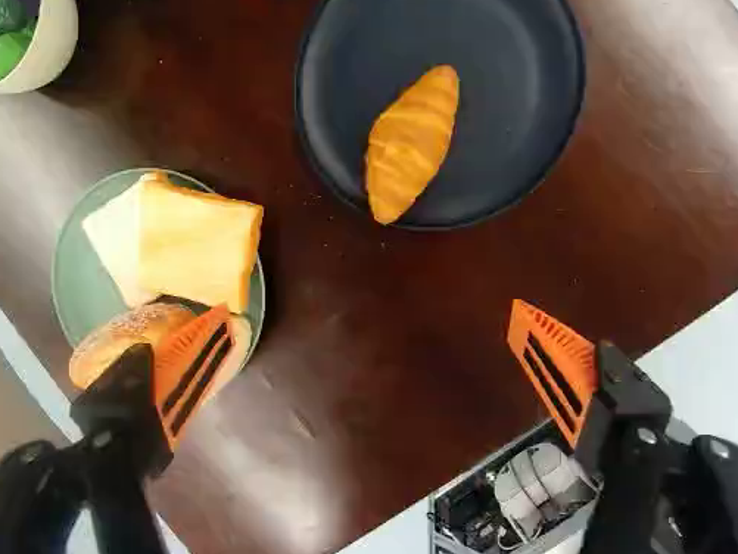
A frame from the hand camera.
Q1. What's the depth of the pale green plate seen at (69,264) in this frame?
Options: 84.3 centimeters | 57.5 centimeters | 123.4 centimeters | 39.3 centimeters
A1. 39.3 centimeters

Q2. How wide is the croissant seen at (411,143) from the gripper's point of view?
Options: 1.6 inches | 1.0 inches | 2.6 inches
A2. 2.6 inches

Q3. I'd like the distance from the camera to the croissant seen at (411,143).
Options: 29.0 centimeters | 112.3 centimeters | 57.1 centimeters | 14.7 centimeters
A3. 29.0 centimeters

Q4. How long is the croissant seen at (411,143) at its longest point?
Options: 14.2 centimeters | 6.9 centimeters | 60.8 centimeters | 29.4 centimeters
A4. 14.2 centimeters

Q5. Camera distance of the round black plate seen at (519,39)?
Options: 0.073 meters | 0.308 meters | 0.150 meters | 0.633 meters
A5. 0.308 meters

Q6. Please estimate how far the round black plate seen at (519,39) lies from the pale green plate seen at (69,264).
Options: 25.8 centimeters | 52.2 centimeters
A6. 52.2 centimeters

